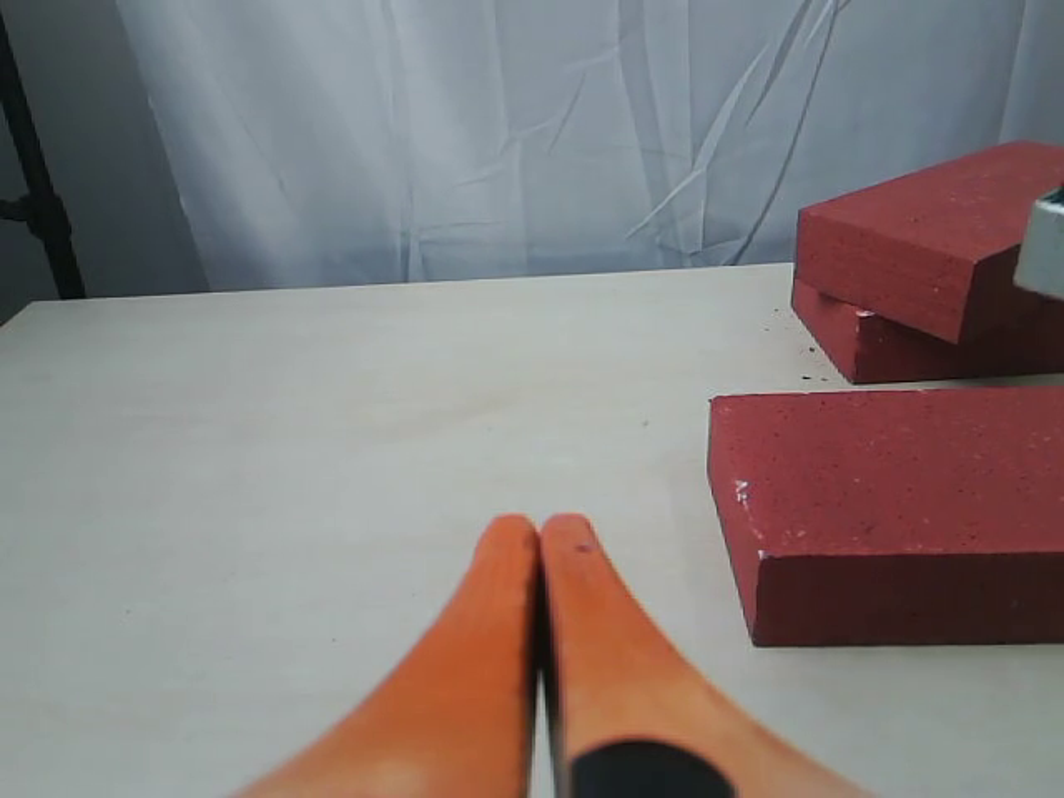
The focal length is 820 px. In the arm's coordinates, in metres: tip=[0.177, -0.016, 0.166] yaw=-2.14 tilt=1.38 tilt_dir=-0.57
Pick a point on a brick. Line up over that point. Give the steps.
Brick: at (890, 499)
Going straight down, the gripper lands: below the picture
Error right in the picture ~ 0.147 m
Error up in the picture ~ 0.177 m
Picture right, in the arm's axes = (cos(yaw), sin(yaw)) = (cos(-2.14), sin(-2.14)) = (-0.539, -0.842)
Picture up, in the arm's axes = (-sin(yaw), cos(yaw)) = (0.842, -0.539)
Move = error right * picture right + error up * picture up = 0.147 * (-0.539, -0.842) + 0.177 * (0.842, -0.539) = (0.070, -0.219) m
Target = tip + move = (0.177, -0.016) + (0.070, -0.219) = (0.247, -0.235) m
Length of the move = sqrt(0.070**2 + (-0.219)**2) = 0.230 m
Lined up already (within 0.02 m)? 0.230 >= 0.02, so no
